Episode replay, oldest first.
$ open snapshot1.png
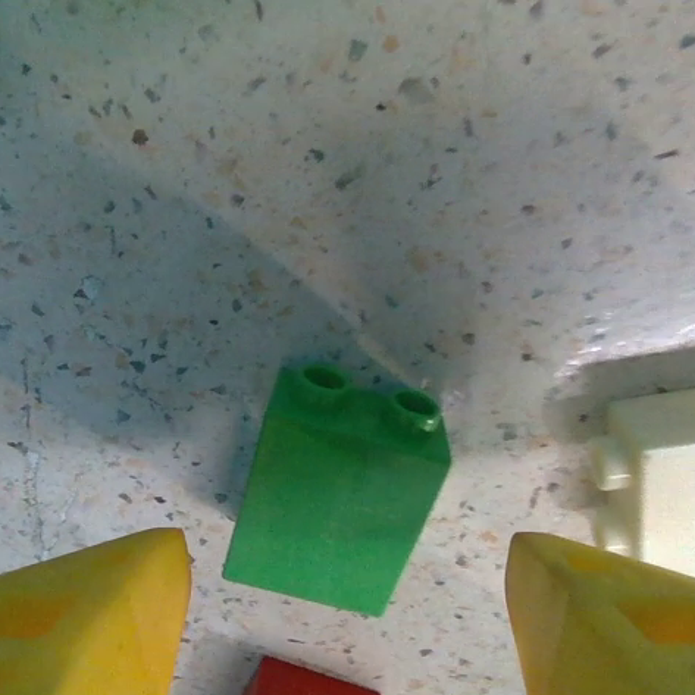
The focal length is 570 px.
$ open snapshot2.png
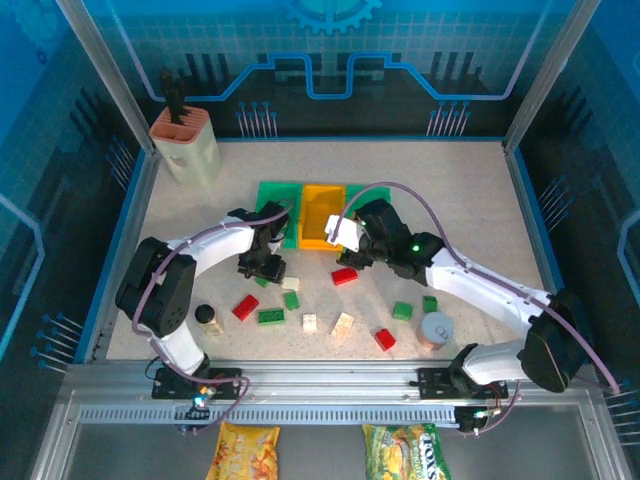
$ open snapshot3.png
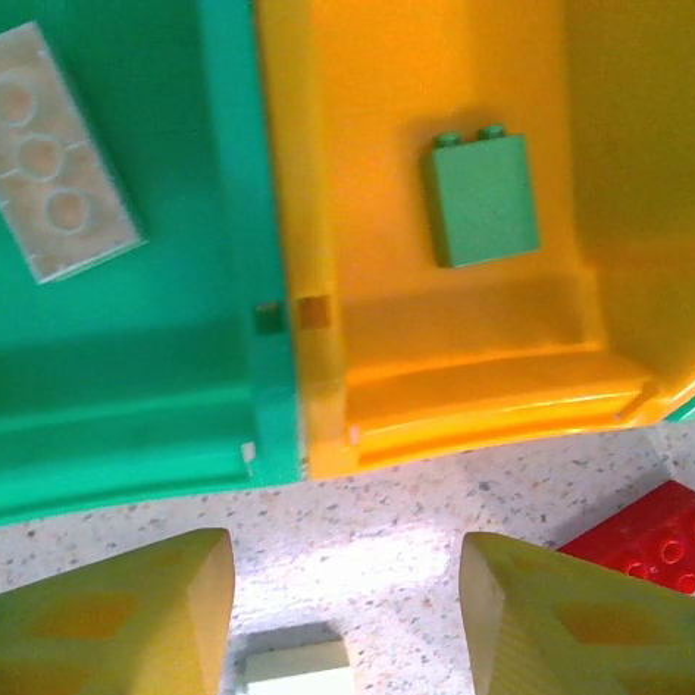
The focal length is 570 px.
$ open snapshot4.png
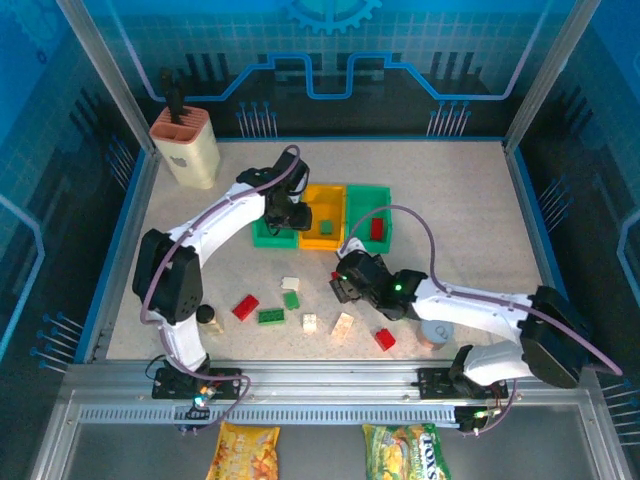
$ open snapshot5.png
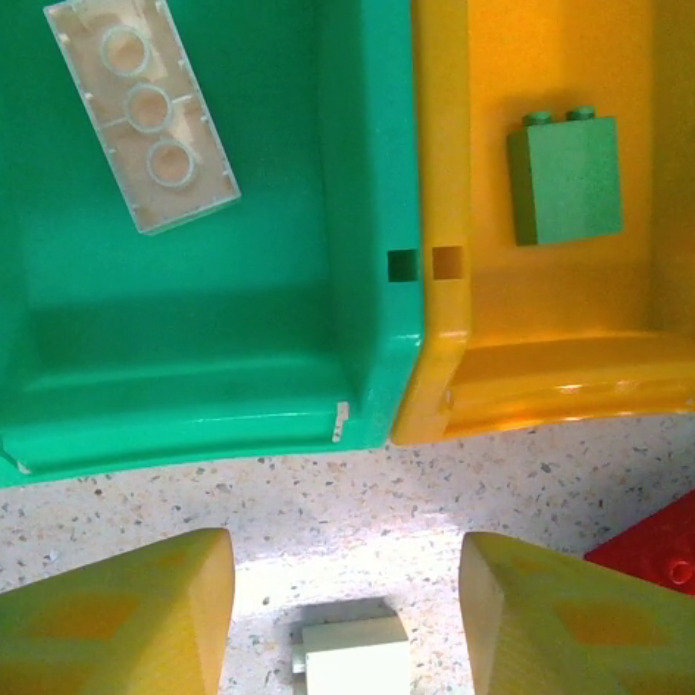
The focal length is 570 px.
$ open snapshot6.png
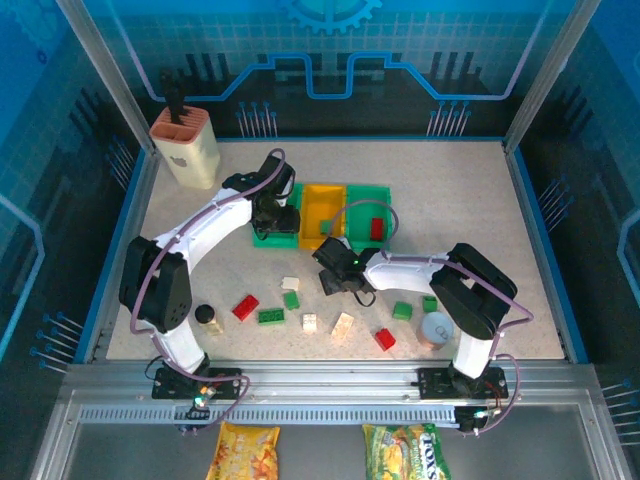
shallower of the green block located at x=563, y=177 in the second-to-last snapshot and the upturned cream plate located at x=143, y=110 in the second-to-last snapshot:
the upturned cream plate
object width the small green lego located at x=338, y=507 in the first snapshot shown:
3.1 centimeters
